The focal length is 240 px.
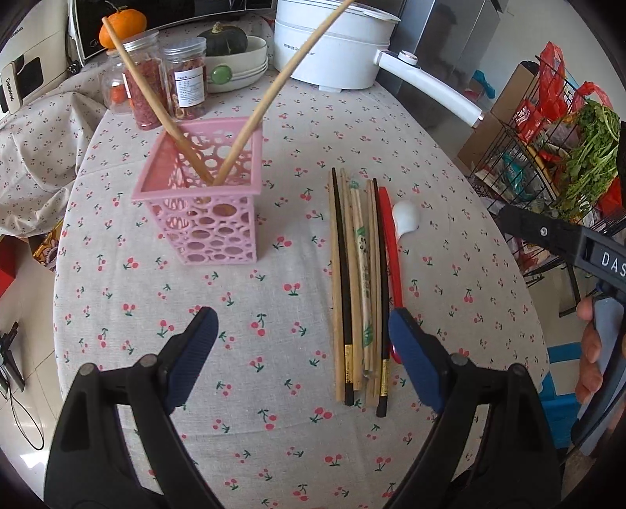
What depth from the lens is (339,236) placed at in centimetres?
22.9

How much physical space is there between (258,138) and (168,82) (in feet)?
0.755

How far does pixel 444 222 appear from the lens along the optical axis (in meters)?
0.267

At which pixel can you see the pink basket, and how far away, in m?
(203, 203), 0.130 m

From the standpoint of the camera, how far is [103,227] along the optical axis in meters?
0.197

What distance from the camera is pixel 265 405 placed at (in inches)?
6.03

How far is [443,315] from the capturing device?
206mm

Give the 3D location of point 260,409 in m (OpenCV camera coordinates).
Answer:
(-0.032, 0.125, 0.151)

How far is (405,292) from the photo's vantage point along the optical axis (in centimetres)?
21.5

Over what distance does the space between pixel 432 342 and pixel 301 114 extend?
0.347 m

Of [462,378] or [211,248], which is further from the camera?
[211,248]

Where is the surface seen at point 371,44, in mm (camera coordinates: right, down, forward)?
(114, -335, 281)

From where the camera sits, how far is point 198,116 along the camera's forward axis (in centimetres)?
29.5

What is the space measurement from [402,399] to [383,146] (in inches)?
12.74

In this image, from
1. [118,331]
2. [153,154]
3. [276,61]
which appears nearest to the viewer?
[153,154]

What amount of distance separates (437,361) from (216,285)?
0.175m

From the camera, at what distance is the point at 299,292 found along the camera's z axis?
20.2cm

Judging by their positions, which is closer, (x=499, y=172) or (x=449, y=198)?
(x=449, y=198)
